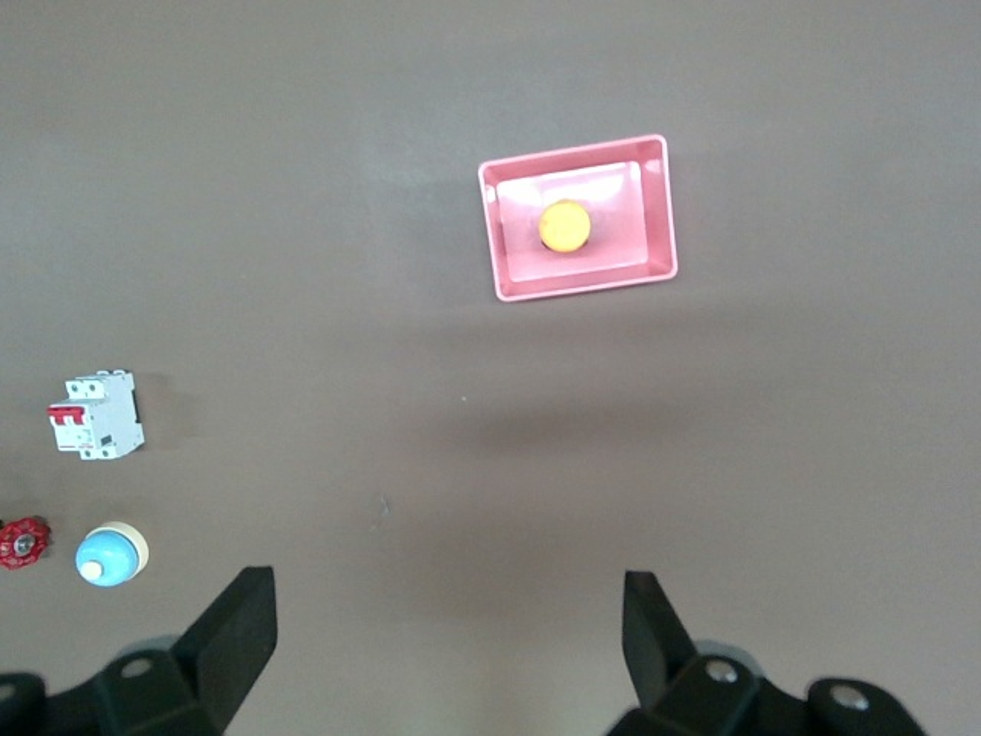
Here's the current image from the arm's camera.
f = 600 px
- lateral and vertical end effector move to the pink box near (575, 152) (centimeters; use signs: + is right and down): [8, -19]
